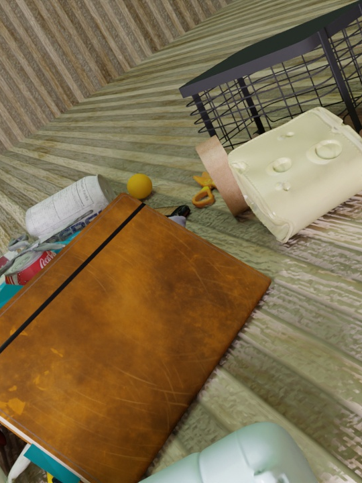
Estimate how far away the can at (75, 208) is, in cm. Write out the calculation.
Opposite edges: (27, 230), (109, 185)
Actual size ~ 14.9 cm
Size in the image = sqrt((109 - 27)**2 + (230 - 185)**2) = 94 px
Focal length ~ 620 px
Distance = focal length * actual size / size in the image = 620 * 14.9 / 94 = 98.3 cm
